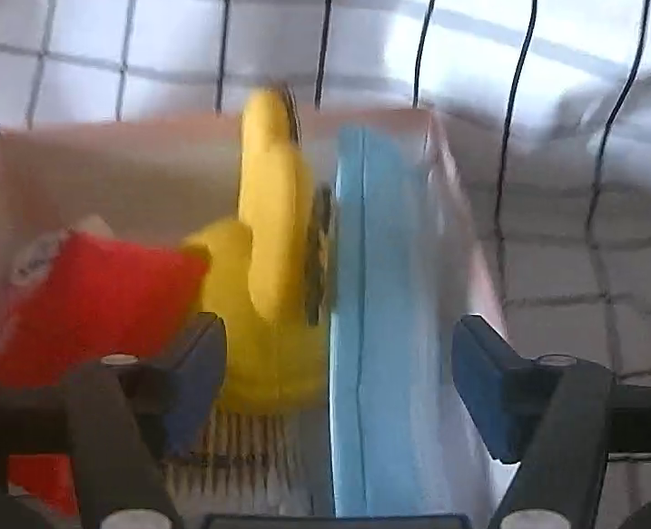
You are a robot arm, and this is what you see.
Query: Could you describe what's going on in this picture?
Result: A gripper is positioned over a pale, pinkish container holding several colorful items, including something red, something yellow and soft-looking, and a flat light blue item standing upright. Around the container is a pale surface crossed by dark grid lines.
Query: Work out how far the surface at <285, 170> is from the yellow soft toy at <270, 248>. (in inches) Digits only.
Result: 0.9
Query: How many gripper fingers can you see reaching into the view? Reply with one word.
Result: Two
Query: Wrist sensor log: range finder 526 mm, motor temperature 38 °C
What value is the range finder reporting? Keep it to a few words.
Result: 526 mm
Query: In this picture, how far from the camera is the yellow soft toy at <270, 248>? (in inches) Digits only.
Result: 8.0
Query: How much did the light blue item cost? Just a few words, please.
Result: Can't tell from a photo.
